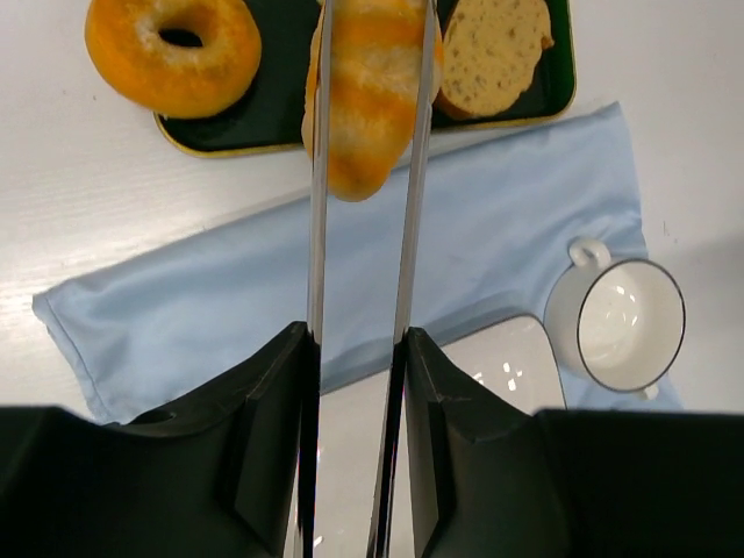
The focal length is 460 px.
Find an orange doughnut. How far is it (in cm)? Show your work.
Location: (181, 81)
Edges: (91, 59), (259, 59)
Apparent size = 259 - 91 = 168 px
True size ~ 9.2 cm
Distance = focal length * true size / apparent size = 460 * 9.2 / 168 = 25.2 cm
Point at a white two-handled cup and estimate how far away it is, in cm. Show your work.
Location: (616, 310)
Edges: (551, 293), (680, 345)
Apparent size = sqrt((680 - 551)**2 + (345 - 293)**2) = 139 px
True size ~ 11.5 cm
Distance = focal length * true size / apparent size = 460 * 11.5 / 139 = 38.1 cm
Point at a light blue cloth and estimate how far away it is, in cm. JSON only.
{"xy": [145, 328], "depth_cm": 30.1}
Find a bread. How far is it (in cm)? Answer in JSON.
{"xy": [496, 40], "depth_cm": 33.3}
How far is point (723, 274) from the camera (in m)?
0.449
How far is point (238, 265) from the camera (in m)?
0.313
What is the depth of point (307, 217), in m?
0.323
